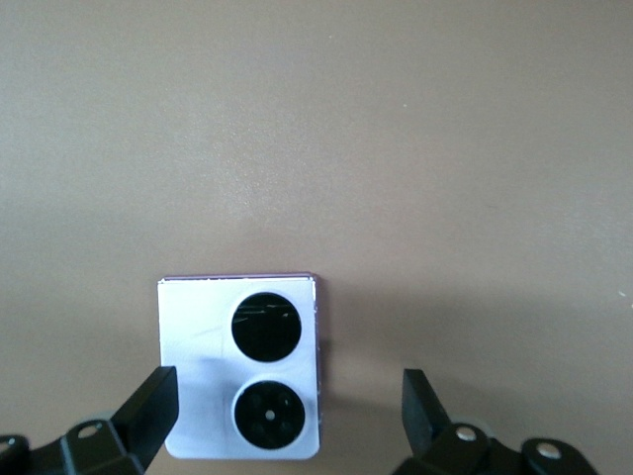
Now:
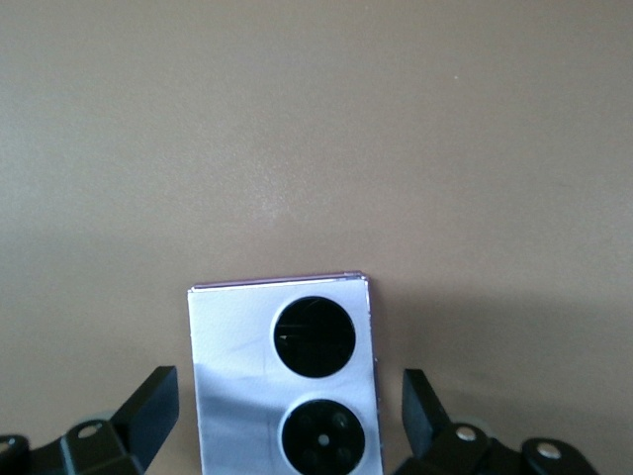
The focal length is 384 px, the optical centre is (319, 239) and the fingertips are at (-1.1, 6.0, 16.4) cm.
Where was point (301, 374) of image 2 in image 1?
[253, 358]
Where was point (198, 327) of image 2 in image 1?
[166, 314]
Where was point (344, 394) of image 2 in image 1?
[289, 377]
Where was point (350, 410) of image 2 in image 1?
[294, 391]
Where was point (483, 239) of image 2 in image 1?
[419, 249]
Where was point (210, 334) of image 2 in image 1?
[176, 321]
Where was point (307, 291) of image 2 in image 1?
[261, 287]
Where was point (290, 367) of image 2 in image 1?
[244, 352]
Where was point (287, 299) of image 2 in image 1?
[244, 293]
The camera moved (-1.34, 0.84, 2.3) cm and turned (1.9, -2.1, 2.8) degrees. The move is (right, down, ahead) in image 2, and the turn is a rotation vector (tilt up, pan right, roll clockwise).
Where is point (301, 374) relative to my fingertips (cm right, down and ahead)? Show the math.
Same point in image 1: (253, 358)
Lens distortion: small
With the camera's turn undone = (253, 358) rotated by (-1.9, 2.1, -2.8) degrees = (273, 374)
Parallax in x = 273 - 301 = -28 px
Pixels from centre = 273 - 319 = -46 px
Depth = (focal length * move right - pixels from centre * move ahead) / parallax = (384 * (-1.34) - (-46) * 2.3) / (-28) = (-514.56 - (-105.8)) / (-28) = -408.76 / (-28) = 14.6 cm
Right of the camera = (x - centre x) * depth / focal length = (301 - 319) * 14.6 / 384 = -0.7 cm
Down from the camera = (y - centre y) * depth / focal length = (374 - 239) * 14.6 / 384 = 5.1 cm
Offset = (right, down, depth) - fingertips = (-0.7, 5.1, 14.6) - (-1.1, 6.0, 16.4) = (0.4, -0.9, -1.8) cm
Between the fingers? yes
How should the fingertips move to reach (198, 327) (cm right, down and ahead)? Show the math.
Same point in image 1: (166, 314)
Lens distortion: small
With the camera's turn undone = (166, 314) rotated by (-1.9, 2.1, -2.8) degrees = (185, 333)
Parallax in x = 185 - 198 = -13 px
Pixels from centre = 185 - 319 = -134 px
Depth = (focal length * move right - pixels from centre * move ahead) / parallax = (384 * (-1.34) - (-134) * 2.3) / (-13) = (-514.56 - (-308.2)) / (-13) = -206.36 / (-13) = 15.9 cm
Right of the camera = (x - centre x) * depth / focal length = (198 - 319) * 15.9 / 384 = -5.0 cm
Down from the camera = (y - centre y) * depth / focal length = (327 - 239) * 15.9 / 384 = 3.6 cm
Offset = (right, down, depth) - fingertips = (-5.0, 3.6, 15.9) - (-1.1, 6.0, 16.4) = (-3.9, -2.4, -0.5) cm
Between the fingers? no
